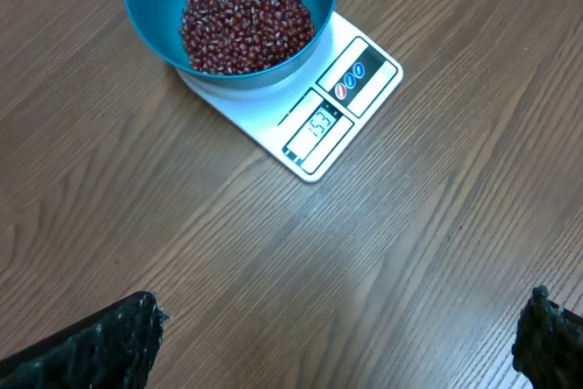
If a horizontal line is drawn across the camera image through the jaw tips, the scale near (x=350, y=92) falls above it.
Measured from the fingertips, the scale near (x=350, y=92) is 11.9 in away.
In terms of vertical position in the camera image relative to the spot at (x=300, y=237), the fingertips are further down.
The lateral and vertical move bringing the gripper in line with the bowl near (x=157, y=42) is 6.0 in to the left and 1.5 in up.
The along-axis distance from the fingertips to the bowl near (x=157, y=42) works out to 9.9 in.
